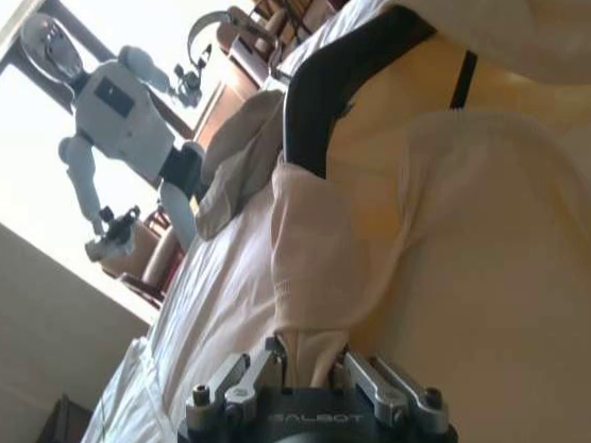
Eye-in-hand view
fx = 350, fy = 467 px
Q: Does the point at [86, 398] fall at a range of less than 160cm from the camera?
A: no
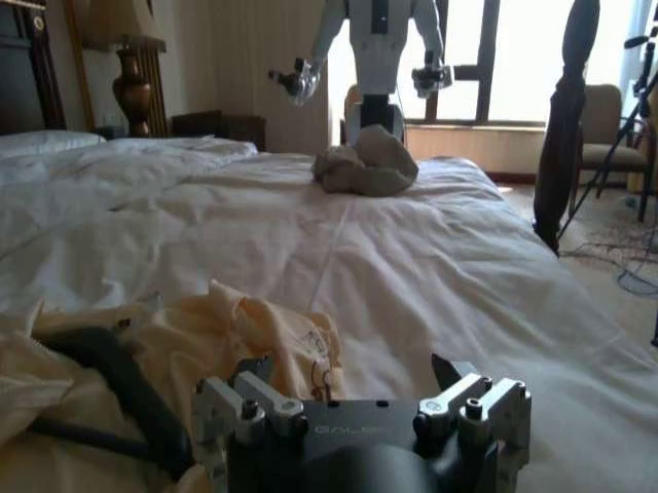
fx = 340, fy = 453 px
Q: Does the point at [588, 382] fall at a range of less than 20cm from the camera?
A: no
